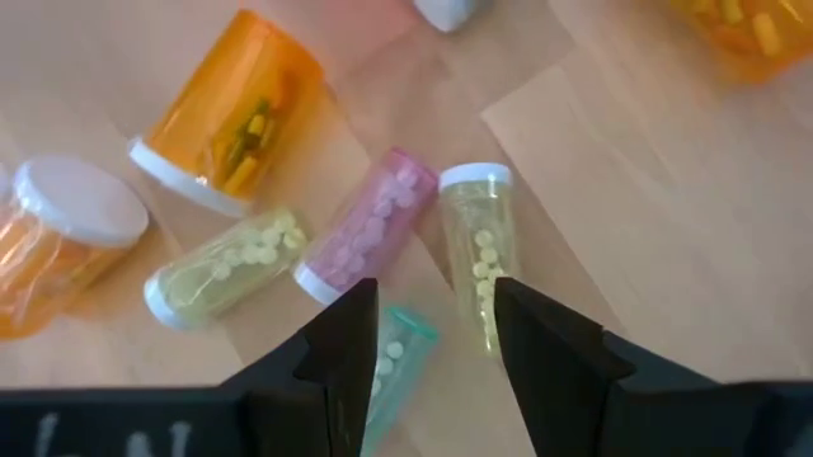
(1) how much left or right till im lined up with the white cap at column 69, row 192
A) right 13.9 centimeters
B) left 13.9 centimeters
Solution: B)
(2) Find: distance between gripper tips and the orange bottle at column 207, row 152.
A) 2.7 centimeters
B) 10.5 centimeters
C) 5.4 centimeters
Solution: B)
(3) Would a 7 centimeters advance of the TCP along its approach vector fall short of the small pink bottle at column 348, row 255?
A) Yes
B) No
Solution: B)
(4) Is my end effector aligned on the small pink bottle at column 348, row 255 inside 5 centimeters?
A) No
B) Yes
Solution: B)
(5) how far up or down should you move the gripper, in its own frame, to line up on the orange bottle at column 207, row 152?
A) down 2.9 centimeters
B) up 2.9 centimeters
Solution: B)
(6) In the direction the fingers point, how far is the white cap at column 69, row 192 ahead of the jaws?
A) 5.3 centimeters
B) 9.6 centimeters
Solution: A)
